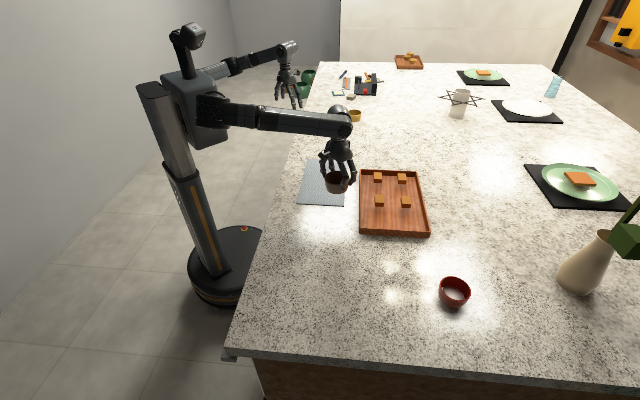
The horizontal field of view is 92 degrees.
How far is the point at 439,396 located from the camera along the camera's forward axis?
3.870ft

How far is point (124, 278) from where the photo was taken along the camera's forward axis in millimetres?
2304

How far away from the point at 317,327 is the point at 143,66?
3.569 m

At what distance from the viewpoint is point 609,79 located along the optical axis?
4.277 metres

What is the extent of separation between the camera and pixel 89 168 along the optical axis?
108.48 inches

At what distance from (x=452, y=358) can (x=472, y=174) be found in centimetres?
104.1

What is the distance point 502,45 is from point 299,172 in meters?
3.807

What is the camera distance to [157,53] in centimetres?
361.6

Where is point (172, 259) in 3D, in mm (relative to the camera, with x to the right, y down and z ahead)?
(-1153, 465, 2435)

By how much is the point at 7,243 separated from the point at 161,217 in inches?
38.99

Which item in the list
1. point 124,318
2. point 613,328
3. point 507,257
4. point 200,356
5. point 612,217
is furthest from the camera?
point 124,318

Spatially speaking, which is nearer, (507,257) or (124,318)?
(507,257)

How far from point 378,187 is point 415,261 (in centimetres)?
47.6

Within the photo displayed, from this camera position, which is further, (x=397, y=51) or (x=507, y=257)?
(x=397, y=51)

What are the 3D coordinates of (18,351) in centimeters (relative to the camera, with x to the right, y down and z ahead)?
(-184.0, 92.4, 190.2)

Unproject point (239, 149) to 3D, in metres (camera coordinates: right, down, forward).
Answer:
(-0.958, -0.601, 3.709)

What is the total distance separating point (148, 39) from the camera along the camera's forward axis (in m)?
3.446

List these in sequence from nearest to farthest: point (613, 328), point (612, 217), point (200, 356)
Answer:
point (613, 328) < point (612, 217) < point (200, 356)

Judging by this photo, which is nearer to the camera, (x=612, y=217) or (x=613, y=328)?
(x=613, y=328)

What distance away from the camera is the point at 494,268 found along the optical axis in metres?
1.195

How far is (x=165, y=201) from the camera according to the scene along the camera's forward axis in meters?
2.984

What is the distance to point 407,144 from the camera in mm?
1924

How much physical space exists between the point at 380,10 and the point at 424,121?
2498 millimetres
